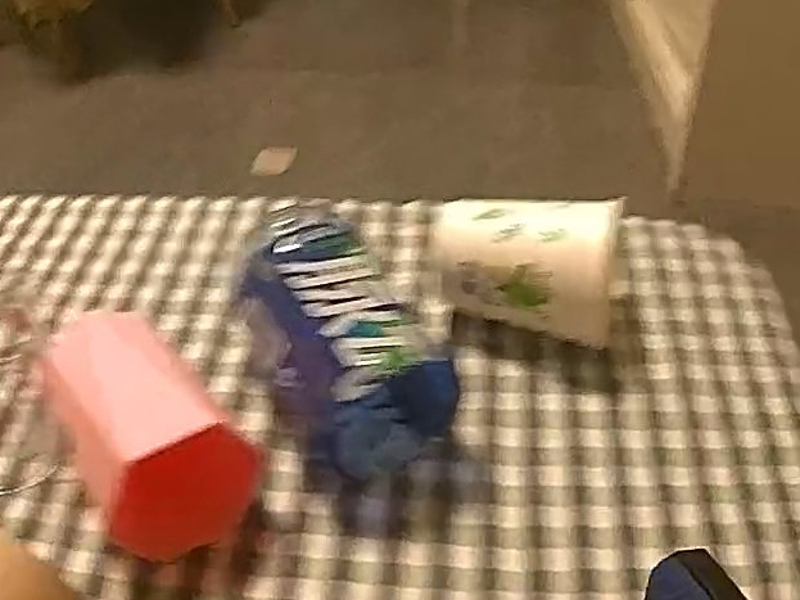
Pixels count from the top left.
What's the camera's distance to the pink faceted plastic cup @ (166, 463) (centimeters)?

Close to 26.9 centimetres.

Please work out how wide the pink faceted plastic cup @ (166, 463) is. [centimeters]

Around 5.8 centimetres, I'd say.

